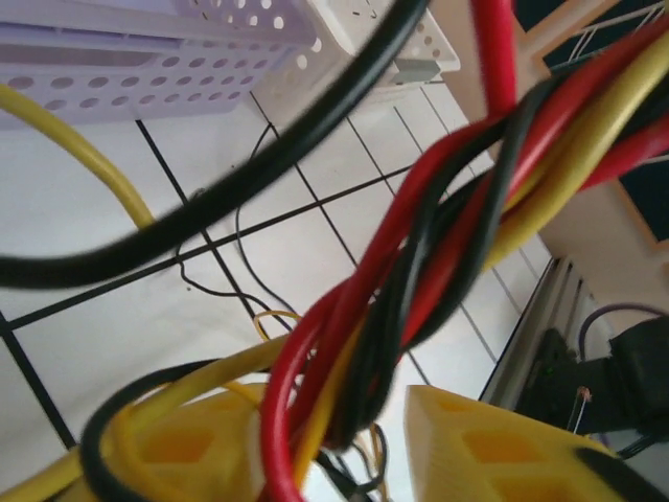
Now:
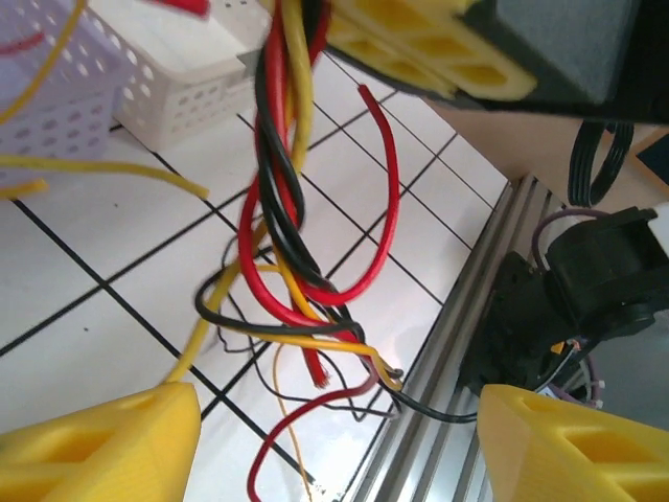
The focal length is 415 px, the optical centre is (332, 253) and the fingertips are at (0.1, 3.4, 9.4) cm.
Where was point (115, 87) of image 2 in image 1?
[289, 47]
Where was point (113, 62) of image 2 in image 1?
[298, 21]
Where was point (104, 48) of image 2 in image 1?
[292, 5]
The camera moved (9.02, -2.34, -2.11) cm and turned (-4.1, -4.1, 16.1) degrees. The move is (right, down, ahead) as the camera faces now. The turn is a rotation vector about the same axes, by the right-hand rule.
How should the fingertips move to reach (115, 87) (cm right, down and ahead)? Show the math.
In image 1: (289, 47)
Lens distortion: small
With the camera's turn undone = (289, 47) rotated by (4.1, 4.1, -16.1) degrees = (256, 28)
Disparity in x = 256 - 115 = 141 px
Pixels from centre = 256 - 332 = -76 px
Depth = (focal length * move right - pixels from centre * move ahead) / disparity = (415 * 9.02 - (-76) * (-2.11)) / 141 = (3743.3 - 160.36) / 141 = 3582.94 / 141 = 25.4 cm
Right of the camera ~ -13.5 cm
Down from the camera ~ -10.3 cm
Offset = (right, down, depth) - fingertips = (-13.5, -10.3, 25.4) - (0.1, 3.4, 9.4) = (-13.6, -13.7, 16.0) cm
Would closing now pinch that exact spot? no
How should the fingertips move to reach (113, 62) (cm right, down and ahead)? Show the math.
In image 1: (298, 21)
Lens distortion: small
With the camera's turn undone = (298, 21) rotated by (4.1, 4.1, -16.1) degrees = (257, -2)
Disparity in x = 257 - 113 = 144 px
Pixels from centre = 257 - 332 = -75 px
Depth = (focal length * move right - pixels from centre * move ahead) / disparity = (415 * 9.02 - (-75) * (-2.11)) / 144 = (3743.3 - 158.25) / 144 = 3585.05 / 144 = 24.9 cm
Right of the camera ~ -13.3 cm
Down from the camera ~ -11.6 cm
Offset = (right, down, depth) - fingertips = (-13.3, -11.6, 24.9) - (0.1, 3.4, 9.4) = (-13.4, -15.0, 15.5) cm
Would closing now pinch that exact spot? no
